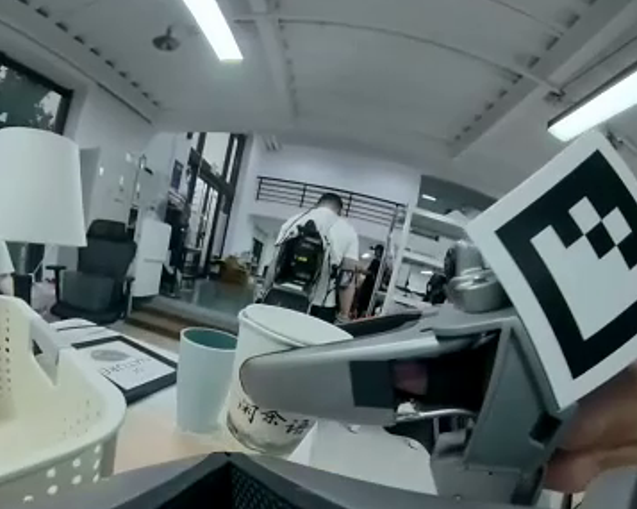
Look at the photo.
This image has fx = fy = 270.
Where in the image do you see the held cup, and how far from the camera (in centimetres)? Don't guess: give unknown if it isn't shown.

(266, 336), 13cm

Give the depth of the point at (272, 224) relative to the camera. I need it in centimetres. Use a full sentence.

The depth at the point at (272, 224) is 564cm.

